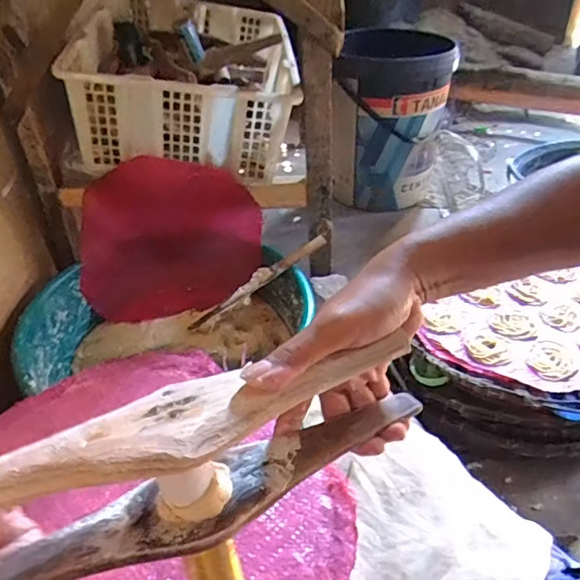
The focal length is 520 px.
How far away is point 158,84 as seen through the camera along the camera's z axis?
0.759 meters

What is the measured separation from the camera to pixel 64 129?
0.865 m

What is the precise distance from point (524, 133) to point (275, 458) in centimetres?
176.2

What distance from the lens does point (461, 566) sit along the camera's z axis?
459 mm

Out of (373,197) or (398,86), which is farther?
(373,197)

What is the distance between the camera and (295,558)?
40.1 centimetres

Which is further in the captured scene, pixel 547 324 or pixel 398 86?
pixel 398 86

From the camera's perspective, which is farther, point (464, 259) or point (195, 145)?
point (195, 145)

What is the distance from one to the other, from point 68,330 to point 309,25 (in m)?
0.633

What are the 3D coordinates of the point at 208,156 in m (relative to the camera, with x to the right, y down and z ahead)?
(-0.135, -0.221, 0.855)

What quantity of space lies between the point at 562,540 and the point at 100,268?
2.642ft

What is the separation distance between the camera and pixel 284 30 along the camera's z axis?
3.646ft

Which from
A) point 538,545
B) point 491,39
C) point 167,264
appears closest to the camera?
point 538,545

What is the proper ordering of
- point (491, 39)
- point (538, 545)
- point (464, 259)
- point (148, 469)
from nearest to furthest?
point (148, 469)
point (464, 259)
point (538, 545)
point (491, 39)

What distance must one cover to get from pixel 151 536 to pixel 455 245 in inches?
10.02

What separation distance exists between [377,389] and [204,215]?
1.941 feet

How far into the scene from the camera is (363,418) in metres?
0.367

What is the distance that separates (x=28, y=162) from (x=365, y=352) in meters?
0.780

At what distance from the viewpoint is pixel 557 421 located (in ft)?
2.306

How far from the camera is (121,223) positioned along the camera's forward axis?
885 millimetres

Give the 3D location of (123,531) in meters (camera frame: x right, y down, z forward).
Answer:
(-0.095, 0.138, 0.294)

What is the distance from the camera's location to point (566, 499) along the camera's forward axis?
712 millimetres

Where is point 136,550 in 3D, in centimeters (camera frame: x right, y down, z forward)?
(-8.4, 14.2, 28.1)
